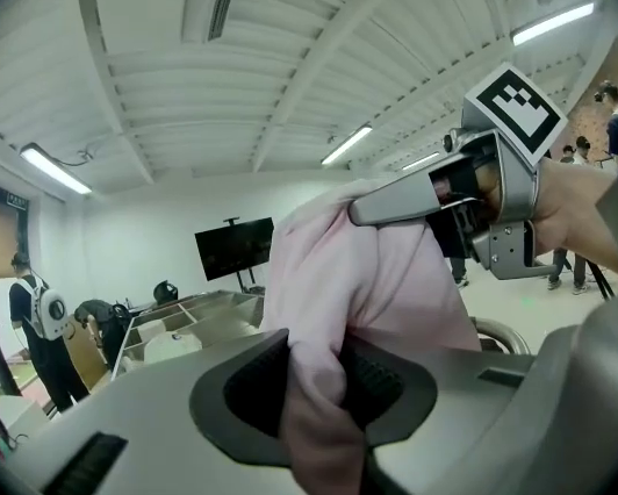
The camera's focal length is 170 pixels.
The depth of pixel [153, 265] is 2.26 m.
The camera's distance to pixel [159, 199] comes out to 2.34 m.
The range from the camera to pixel [265, 214] is 3.31 m.
Between pixel [300, 124] and pixel [373, 90], the nearer to the camera turns out to be pixel [373, 90].
A string stretched from pixel [159, 199] to pixel [242, 287] would measure 2.04 m.
Pixel [242, 287] is at a depth of 2.73 m.
